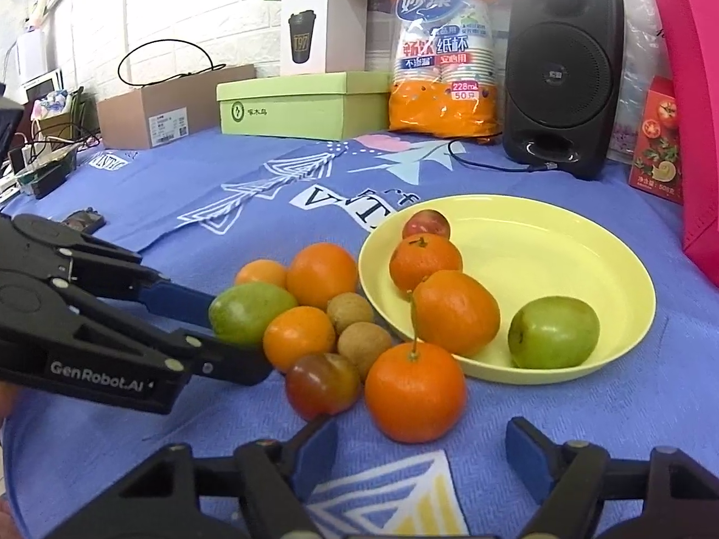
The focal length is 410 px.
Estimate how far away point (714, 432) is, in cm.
16.3
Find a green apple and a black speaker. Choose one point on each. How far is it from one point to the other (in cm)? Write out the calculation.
Green apple: at (554, 333), depth ≈ 18.3 cm
Black speaker: at (566, 21), depth ≈ 32.4 cm
Offset across the image ≈ 33.8 cm
Depth offset = 32.4 − 18.3 = 14.1 cm
Straight-line distance = √(offset across the image² + depth offset²) = √(33.8² + 14.1²) = 36.6 cm
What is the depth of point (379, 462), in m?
0.16
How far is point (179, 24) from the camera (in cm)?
70.3
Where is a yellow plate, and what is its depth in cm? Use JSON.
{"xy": [526, 249], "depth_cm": 29.1}
